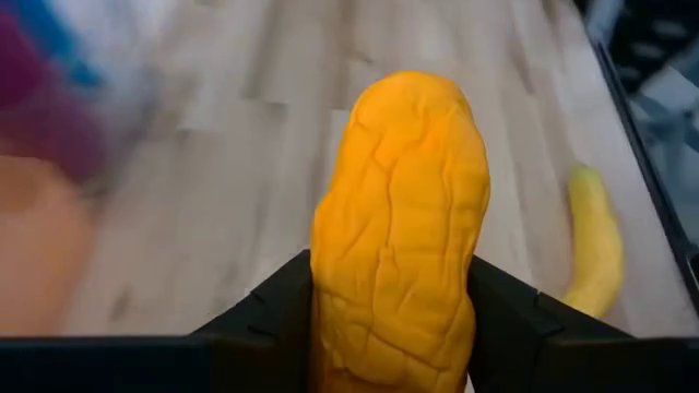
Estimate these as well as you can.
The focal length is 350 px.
(1) What is the direct line distance between the surface at [26, 128] and the surface at [394, 36]? In centimetres, please. Roughly is fine. Use a full sentence.
Solution: Measured point to point, the surface at [26, 128] and the surface at [394, 36] are 35 cm apart.
(2) What is the direct line distance between the surface at [83, 234] and the surface at [391, 246]? In centimetres, please. Roughly is fine. Use a full sentence.
Solution: Measured point to point, the surface at [83, 234] and the surface at [391, 246] are 26 cm apart.
(3) What is the direct line distance between the surface at [457, 246] and the surface at [198, 288]? In centimetres, please. Roughly is fine. Use a full sentence.
Solution: Measured point to point, the surface at [457, 246] and the surface at [198, 288] are 22 cm apart.
